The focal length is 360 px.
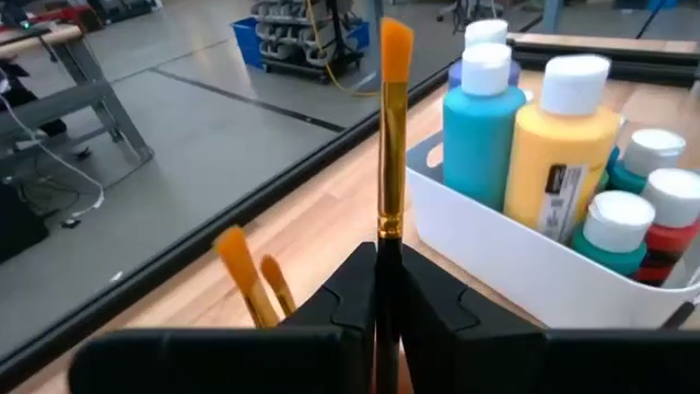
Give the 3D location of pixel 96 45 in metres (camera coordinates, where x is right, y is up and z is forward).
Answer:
(-3.712, 2.241, 5.077)

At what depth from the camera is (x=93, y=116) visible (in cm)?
259.7

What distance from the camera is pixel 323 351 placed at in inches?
1.37

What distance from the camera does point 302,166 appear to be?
425 millimetres

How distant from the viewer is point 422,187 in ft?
0.885

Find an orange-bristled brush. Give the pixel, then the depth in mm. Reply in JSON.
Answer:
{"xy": [391, 142], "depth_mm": 85}

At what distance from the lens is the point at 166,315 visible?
301 millimetres

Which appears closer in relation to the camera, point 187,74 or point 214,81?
point 214,81

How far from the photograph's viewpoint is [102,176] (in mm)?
2299

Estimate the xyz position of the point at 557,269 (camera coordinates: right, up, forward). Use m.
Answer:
(0.119, -0.041, 0.205)

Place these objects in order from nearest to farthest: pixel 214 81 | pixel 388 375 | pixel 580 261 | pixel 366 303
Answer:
pixel 366 303 < pixel 388 375 < pixel 580 261 < pixel 214 81

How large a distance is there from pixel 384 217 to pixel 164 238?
1.896m

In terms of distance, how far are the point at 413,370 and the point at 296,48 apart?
10.823 ft

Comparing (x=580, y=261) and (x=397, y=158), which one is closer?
(x=397, y=158)

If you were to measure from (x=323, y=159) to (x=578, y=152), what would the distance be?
30.6 centimetres

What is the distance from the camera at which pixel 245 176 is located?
80.55 inches

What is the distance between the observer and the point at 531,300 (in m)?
0.242

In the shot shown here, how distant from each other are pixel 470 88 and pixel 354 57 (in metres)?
3.085
